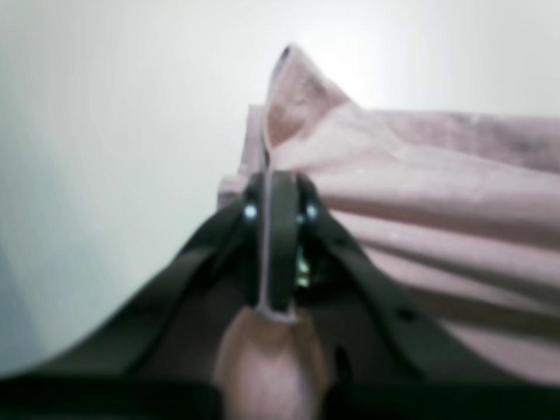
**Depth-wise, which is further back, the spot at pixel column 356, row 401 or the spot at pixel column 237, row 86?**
the spot at pixel column 237, row 86

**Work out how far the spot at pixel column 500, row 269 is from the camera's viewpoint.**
around 0.146 m

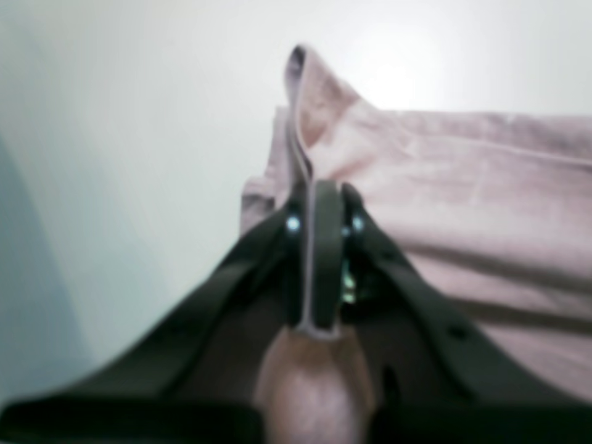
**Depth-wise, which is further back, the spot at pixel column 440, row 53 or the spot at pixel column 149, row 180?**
the spot at pixel column 149, row 180

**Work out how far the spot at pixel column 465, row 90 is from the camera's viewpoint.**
around 0.166 m

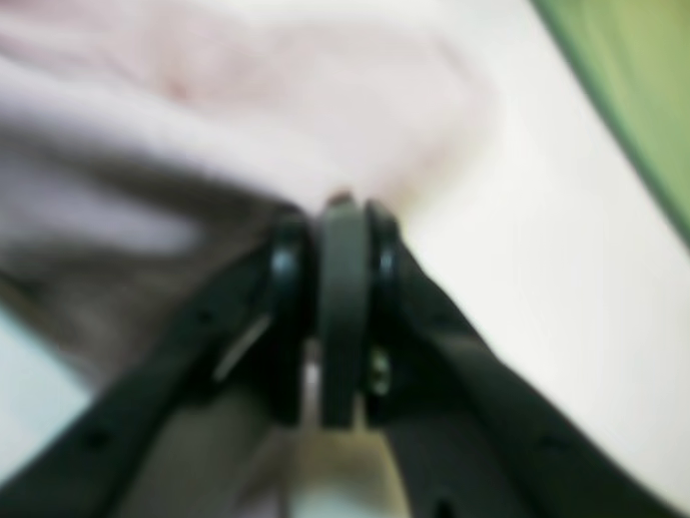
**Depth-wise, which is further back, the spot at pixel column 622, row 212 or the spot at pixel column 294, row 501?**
the spot at pixel column 622, row 212

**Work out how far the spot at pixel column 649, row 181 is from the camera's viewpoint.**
around 0.394 m

